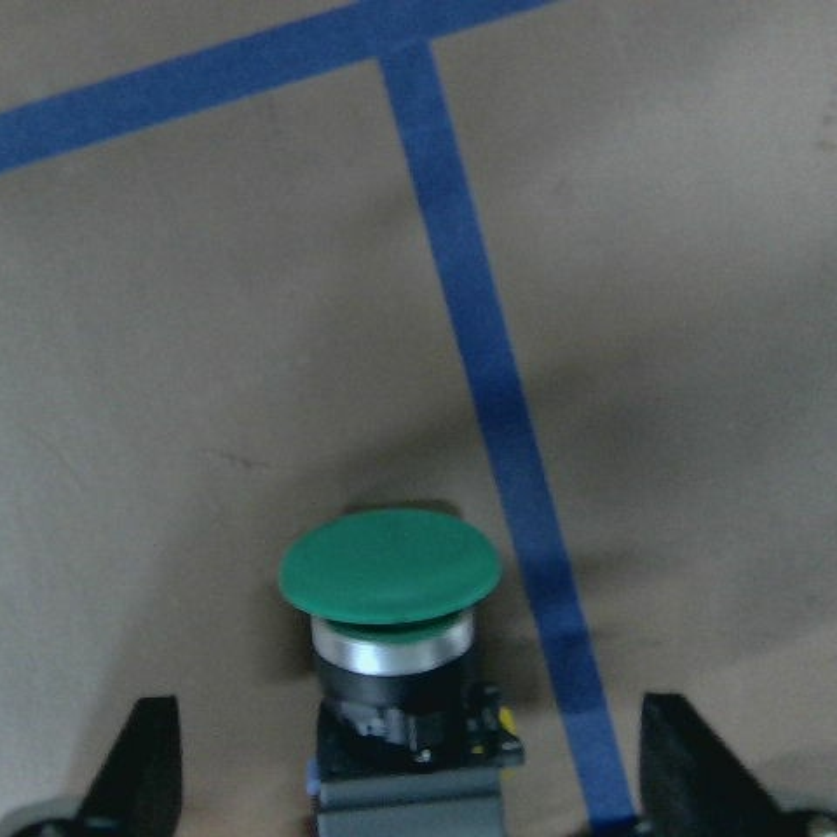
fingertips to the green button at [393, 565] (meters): 0.040
